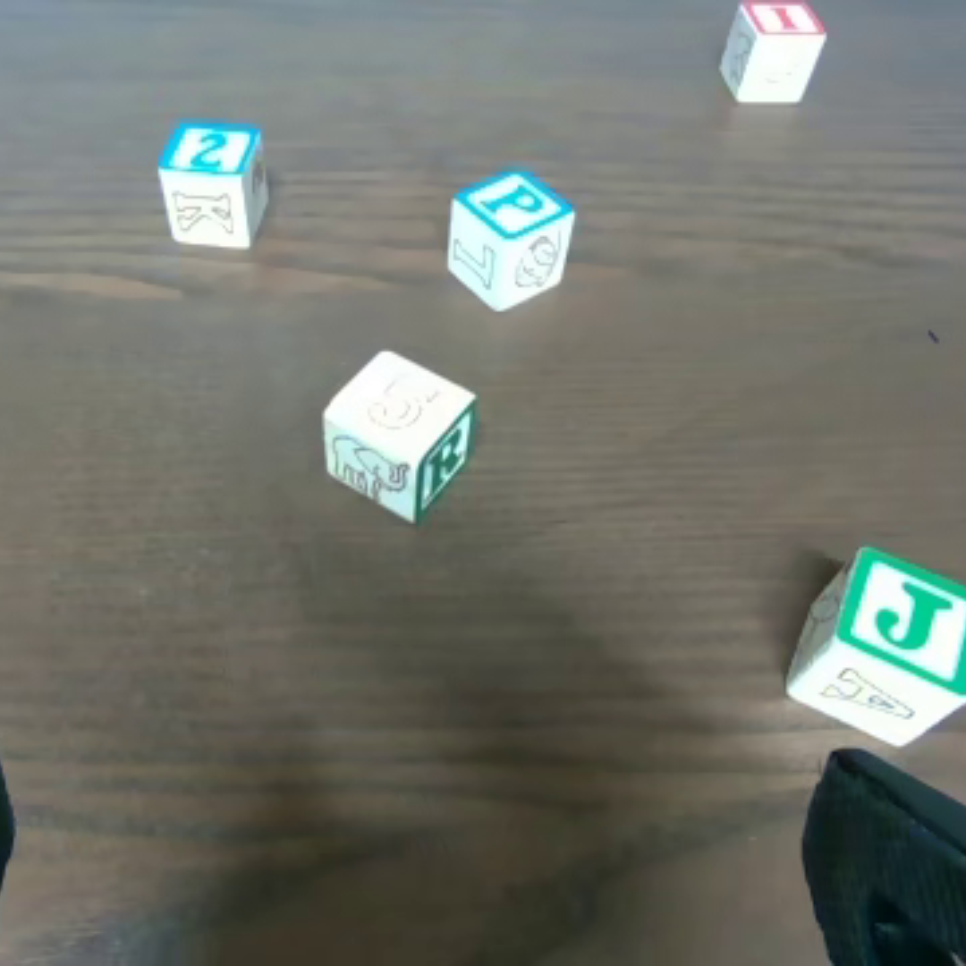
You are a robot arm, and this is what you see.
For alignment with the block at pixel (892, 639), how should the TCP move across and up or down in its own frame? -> You'd move 0.110m right and 0.044m down.
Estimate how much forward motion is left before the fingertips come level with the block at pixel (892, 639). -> The block at pixel (892, 639): 0.088m.
